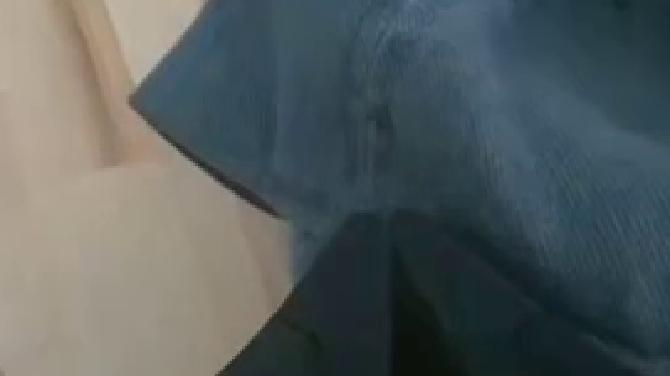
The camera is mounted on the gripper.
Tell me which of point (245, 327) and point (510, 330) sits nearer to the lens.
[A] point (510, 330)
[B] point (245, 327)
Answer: [A]
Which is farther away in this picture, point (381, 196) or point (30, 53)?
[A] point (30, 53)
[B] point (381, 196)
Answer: [A]
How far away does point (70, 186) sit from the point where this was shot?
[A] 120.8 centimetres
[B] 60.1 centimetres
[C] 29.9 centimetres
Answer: [C]
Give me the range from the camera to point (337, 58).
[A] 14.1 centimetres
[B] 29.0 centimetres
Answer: [A]
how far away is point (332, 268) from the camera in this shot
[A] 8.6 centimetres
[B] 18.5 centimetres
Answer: [A]
